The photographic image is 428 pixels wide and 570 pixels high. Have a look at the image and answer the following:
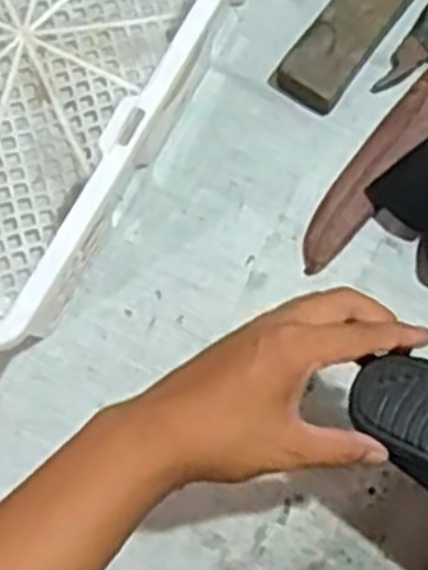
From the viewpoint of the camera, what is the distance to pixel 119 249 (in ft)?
2.421

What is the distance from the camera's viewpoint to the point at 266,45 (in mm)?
775

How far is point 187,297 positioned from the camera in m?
0.728

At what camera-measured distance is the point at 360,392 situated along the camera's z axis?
557mm

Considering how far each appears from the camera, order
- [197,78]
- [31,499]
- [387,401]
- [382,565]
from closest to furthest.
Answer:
[31,499], [387,401], [382,565], [197,78]

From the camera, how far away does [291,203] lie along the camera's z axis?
0.740 meters

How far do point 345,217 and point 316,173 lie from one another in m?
0.047

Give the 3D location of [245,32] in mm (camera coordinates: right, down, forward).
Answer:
(26, -210, 775)

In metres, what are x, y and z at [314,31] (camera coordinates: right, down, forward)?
(0.080, -0.202, 0.740)

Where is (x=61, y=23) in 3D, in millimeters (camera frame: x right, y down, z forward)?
(-125, -216, 778)

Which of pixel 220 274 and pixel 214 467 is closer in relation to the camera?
pixel 214 467

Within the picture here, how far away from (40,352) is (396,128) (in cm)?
32.0

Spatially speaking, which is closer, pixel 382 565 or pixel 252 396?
pixel 252 396

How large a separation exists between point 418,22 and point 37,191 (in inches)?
13.24

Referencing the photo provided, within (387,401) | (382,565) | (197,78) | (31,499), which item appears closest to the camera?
(31,499)

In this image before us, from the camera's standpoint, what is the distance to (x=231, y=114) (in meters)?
0.756

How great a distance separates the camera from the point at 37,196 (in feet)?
2.441

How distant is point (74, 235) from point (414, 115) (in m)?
0.304

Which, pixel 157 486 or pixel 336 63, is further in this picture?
pixel 336 63

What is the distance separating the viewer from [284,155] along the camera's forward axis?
2.455 ft

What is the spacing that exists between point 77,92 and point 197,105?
9.6 centimetres

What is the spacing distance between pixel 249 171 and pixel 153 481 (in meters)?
0.321

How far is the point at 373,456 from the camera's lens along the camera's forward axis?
0.541m
